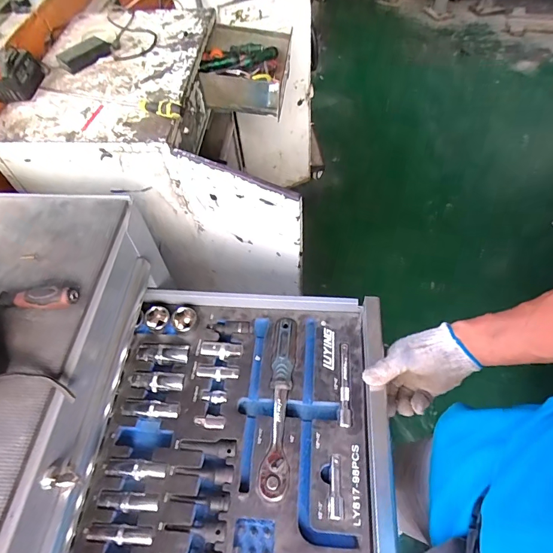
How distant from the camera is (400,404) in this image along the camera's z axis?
56.3 centimetres

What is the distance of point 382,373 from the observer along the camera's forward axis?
1.759 feet

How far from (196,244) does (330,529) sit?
0.745 metres

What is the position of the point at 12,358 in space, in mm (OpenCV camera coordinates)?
(-281, 87, 433)

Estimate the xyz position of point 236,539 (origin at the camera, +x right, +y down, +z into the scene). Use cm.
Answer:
(-4.9, 31.8, 49.1)

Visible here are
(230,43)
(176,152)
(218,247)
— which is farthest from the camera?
(230,43)

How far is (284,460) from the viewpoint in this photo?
1.741 ft

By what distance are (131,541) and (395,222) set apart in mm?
1838

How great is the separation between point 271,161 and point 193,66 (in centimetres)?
72.0

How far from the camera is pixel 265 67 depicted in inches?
44.37

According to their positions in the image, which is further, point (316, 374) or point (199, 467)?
point (316, 374)

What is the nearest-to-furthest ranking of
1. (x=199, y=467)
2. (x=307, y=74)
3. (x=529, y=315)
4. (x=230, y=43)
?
(x=529, y=315) → (x=199, y=467) → (x=230, y=43) → (x=307, y=74)

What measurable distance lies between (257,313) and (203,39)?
758mm

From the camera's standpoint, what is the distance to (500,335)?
0.479 m

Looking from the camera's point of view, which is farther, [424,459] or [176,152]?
[176,152]

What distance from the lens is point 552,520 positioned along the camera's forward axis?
0.891 feet

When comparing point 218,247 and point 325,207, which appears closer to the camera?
point 218,247

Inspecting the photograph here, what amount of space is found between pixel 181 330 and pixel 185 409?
0.393ft

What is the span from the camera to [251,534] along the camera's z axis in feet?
1.619

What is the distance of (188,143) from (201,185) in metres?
0.165

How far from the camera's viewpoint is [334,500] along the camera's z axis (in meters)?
0.506

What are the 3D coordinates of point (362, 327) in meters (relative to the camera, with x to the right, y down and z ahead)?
(0.133, 0.079, 0.629)

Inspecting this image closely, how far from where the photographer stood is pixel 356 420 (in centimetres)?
55.9
